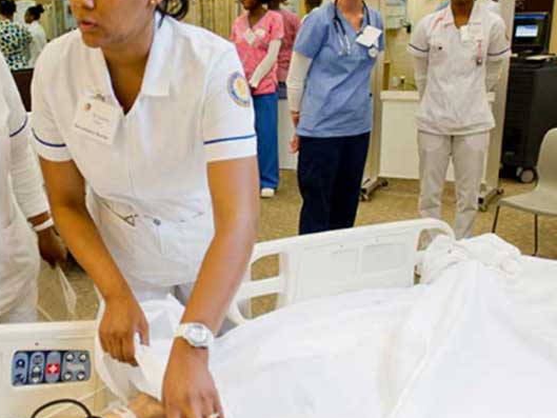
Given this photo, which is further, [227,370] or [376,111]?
[376,111]

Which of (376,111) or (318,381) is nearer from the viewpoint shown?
(318,381)

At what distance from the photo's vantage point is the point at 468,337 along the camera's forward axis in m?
1.58

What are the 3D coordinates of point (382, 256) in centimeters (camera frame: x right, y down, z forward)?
(28, 14, 210)

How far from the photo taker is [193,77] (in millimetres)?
1419

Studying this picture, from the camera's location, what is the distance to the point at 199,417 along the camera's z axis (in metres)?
1.17

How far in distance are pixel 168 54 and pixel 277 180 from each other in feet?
13.7

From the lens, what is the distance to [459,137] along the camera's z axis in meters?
4.13

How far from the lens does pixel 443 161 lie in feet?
13.9

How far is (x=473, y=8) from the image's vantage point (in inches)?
162

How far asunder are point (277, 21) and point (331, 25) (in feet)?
5.60

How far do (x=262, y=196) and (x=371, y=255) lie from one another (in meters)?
3.35

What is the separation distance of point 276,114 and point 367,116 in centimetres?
194

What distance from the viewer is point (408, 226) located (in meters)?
2.11

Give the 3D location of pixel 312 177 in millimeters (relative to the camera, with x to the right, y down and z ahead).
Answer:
(158, -160, 3766)

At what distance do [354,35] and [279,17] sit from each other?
69.5 inches

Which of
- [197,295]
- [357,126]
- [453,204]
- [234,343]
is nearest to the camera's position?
[197,295]

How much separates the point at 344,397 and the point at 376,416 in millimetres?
70

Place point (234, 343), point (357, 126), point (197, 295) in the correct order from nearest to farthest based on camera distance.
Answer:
point (197, 295) < point (234, 343) < point (357, 126)

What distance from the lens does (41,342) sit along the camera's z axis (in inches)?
57.4

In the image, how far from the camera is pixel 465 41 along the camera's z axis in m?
4.08

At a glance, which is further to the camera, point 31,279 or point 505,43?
point 505,43

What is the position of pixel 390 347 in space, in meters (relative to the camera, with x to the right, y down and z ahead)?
(0.22, 0.29, 1.53)
